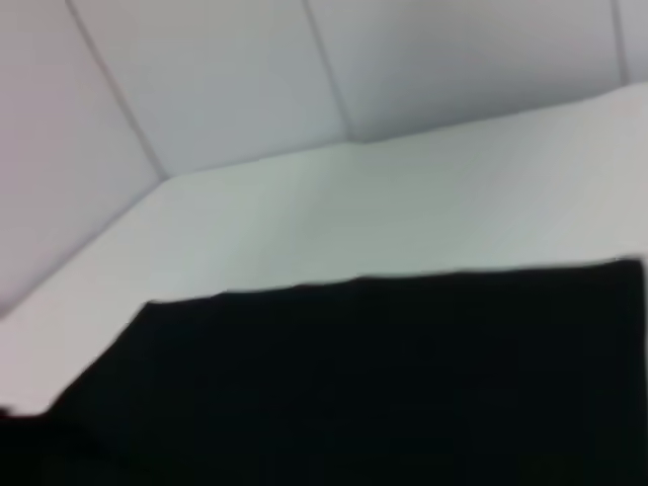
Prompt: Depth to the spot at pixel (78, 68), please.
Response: I'd estimate 1.001m.

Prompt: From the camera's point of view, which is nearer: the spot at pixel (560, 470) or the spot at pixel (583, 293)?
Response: Going with the spot at pixel (560, 470).

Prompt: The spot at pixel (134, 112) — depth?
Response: Roughly 1.093m from the viewpoint.

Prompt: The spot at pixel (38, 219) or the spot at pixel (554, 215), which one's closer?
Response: Should be the spot at pixel (554, 215).

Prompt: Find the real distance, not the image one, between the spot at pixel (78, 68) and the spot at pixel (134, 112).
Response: ~0.121m

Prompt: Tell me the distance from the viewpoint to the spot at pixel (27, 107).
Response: The depth is 0.925m.

